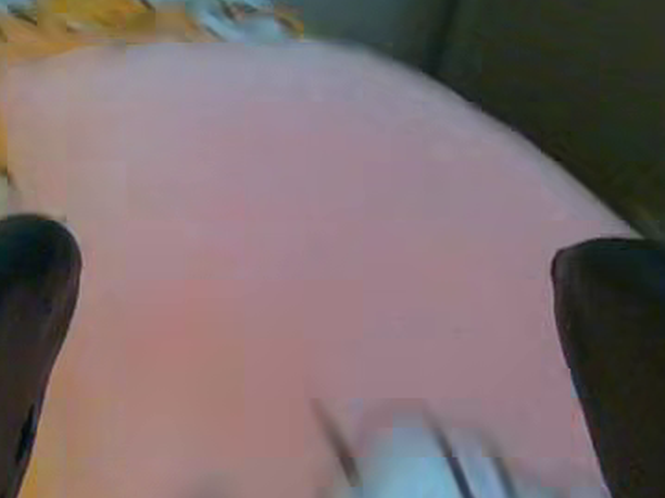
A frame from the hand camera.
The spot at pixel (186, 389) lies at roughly 20 cm from the camera.
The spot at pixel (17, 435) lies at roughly 8 cm from the camera.
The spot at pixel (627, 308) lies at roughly 9 cm from the camera.
